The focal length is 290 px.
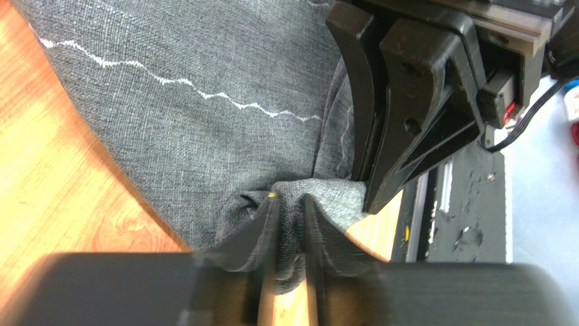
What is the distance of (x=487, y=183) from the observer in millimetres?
315

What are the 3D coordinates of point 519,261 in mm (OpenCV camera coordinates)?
(242, 102, 310)

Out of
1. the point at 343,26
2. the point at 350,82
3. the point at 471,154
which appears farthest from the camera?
the point at 471,154

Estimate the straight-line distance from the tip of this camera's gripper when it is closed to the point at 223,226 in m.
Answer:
0.037

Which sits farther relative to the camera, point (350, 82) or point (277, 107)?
point (277, 107)

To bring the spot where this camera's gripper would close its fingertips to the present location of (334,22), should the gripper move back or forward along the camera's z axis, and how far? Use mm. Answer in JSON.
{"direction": "back", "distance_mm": 36}

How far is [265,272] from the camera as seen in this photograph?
0.068 metres

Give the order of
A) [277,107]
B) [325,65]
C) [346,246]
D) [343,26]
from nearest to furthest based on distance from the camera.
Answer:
[346,246] < [343,26] < [277,107] < [325,65]

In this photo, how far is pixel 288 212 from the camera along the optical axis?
141mm

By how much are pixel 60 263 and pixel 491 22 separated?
0.115 meters

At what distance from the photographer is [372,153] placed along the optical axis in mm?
160

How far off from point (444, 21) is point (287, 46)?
126mm

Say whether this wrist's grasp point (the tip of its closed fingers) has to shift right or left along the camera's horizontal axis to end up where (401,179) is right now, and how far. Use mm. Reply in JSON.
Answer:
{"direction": "right", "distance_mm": 64}

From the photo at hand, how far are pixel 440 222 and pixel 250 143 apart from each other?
0.619 ft

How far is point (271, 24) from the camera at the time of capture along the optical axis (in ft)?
0.629

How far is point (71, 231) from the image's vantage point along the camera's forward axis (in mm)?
123

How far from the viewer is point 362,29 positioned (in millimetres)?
107

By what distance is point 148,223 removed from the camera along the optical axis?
139mm

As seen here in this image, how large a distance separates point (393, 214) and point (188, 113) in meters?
0.168

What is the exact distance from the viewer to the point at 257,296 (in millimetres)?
53

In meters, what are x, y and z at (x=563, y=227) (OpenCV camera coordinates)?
(0.371, 0.084, 0.400)

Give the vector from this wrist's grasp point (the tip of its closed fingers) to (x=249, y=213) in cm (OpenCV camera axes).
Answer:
(-2.3, 0.6, 0.7)

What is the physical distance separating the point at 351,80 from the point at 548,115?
533 mm

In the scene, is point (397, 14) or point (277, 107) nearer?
point (397, 14)

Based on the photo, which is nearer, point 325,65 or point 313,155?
point 313,155

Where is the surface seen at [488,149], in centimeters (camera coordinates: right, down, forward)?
(22.3, -1.8, 33.2)
